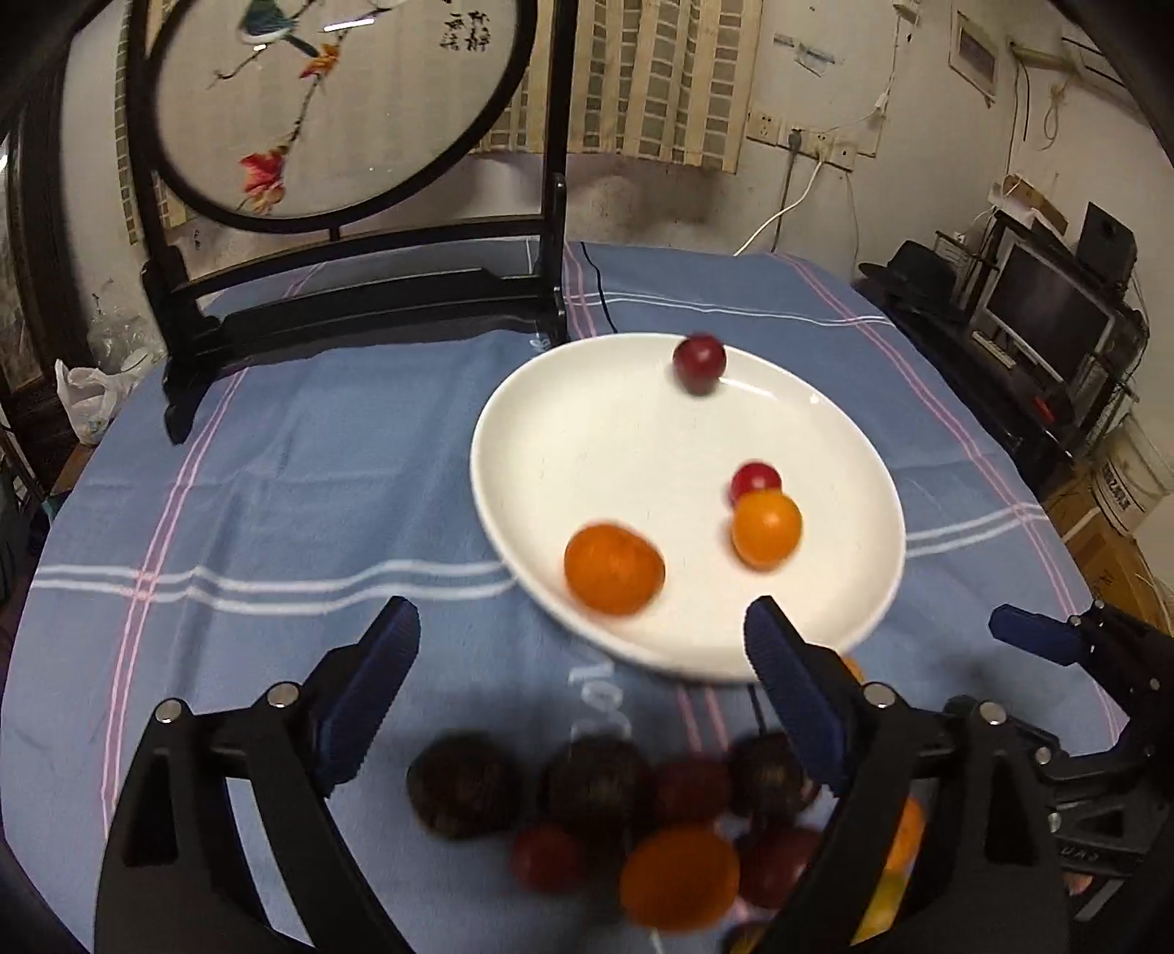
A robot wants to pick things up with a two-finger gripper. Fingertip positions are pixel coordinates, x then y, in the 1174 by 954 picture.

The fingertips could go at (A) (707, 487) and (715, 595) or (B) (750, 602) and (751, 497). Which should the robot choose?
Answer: B

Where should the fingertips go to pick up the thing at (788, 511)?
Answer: [[709, 490], [801, 608]]

